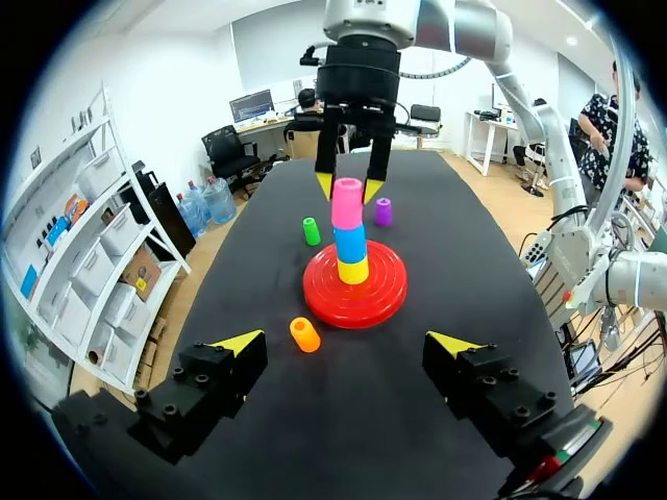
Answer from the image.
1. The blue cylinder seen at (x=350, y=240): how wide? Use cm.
3.9 cm
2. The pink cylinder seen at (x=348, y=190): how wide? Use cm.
3.5 cm
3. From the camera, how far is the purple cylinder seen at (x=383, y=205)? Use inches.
17.2 in
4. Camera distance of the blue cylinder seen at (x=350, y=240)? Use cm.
28.1 cm
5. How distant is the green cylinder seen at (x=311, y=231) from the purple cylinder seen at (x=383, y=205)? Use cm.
15.5 cm
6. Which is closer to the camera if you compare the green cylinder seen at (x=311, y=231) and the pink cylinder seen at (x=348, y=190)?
the pink cylinder
